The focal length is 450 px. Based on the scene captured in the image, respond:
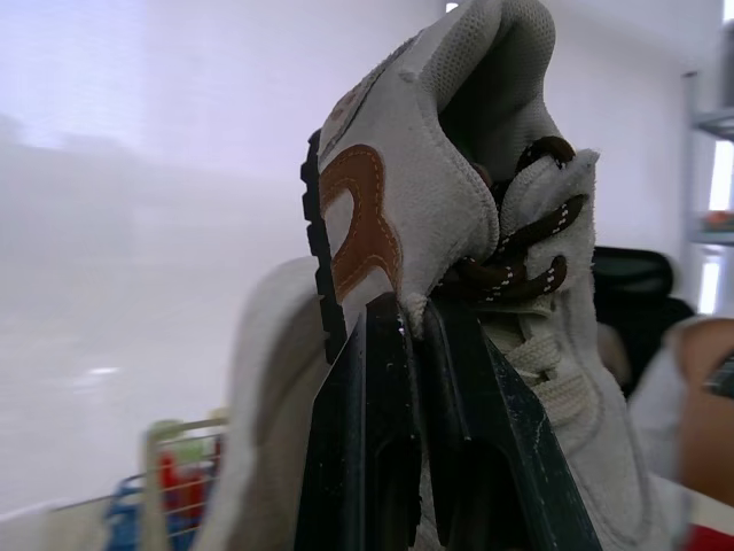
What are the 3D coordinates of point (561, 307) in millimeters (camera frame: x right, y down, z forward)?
(44, 8, 105)

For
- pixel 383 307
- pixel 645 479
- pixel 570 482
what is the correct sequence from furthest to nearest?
pixel 645 479, pixel 383 307, pixel 570 482

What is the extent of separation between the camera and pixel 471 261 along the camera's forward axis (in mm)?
94

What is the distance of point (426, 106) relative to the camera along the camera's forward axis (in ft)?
0.323

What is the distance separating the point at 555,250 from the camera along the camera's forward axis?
10.2cm

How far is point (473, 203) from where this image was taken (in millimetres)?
89

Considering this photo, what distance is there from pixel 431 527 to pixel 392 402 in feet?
0.097

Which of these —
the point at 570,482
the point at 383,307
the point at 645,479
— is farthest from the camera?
the point at 645,479

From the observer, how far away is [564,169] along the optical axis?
10.6 centimetres

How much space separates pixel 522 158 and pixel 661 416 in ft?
3.217

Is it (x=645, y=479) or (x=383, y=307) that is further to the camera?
(x=645, y=479)

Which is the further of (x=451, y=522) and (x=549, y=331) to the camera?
(x=549, y=331)

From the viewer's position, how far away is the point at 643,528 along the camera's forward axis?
0.116m

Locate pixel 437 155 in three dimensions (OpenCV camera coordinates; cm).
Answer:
(1.4, -2.4, 9.3)

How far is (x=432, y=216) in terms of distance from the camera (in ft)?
0.300

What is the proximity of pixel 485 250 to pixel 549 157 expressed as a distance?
3.2 cm

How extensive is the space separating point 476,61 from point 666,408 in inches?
39.33

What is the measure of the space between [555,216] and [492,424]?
0.188 feet

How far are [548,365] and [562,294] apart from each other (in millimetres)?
17

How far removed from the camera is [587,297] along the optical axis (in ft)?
0.360

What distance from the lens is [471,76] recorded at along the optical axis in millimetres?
114

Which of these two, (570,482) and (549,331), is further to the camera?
(549,331)

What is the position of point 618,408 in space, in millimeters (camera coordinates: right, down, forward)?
(63, 35, 113)
